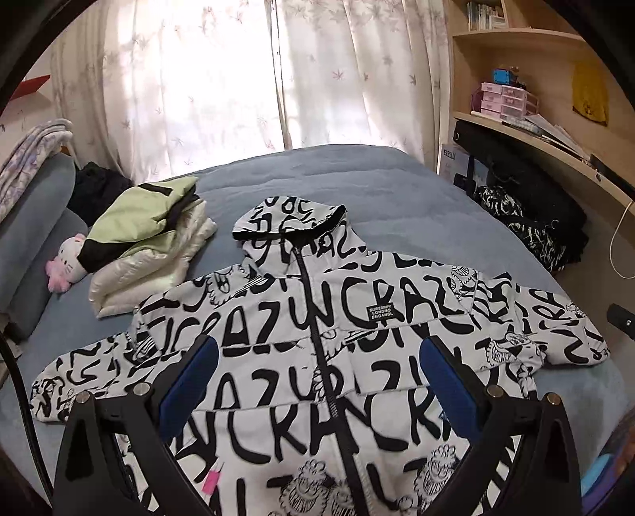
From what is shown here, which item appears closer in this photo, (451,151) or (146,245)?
(146,245)

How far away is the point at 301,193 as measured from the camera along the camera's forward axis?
0.743 m

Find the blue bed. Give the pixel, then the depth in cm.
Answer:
(397, 206), 65.2 cm

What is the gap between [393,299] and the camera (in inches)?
15.89

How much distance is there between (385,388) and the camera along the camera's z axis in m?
0.288

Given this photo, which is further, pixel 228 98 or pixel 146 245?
pixel 228 98

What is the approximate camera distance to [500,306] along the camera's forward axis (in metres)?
0.345

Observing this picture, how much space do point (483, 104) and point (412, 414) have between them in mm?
1314

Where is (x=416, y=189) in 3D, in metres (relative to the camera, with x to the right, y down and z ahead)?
(0.327, -0.260, 0.726)

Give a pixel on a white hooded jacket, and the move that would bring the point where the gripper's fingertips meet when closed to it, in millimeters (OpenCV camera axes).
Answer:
(318,357), offset (2, 92, 206)

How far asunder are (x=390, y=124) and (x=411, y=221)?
2.677 feet

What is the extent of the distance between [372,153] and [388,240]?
0.672 m

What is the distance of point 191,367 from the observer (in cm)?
7.9

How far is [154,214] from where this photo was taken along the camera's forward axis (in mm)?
403

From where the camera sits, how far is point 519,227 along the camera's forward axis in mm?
669

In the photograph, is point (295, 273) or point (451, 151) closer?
point (295, 273)

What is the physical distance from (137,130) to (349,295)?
4.655 ft

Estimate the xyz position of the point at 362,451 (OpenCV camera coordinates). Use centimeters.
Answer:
(5.0, 20.1, 21.2)

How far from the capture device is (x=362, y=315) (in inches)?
15.37

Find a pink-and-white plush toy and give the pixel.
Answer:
(66, 262)
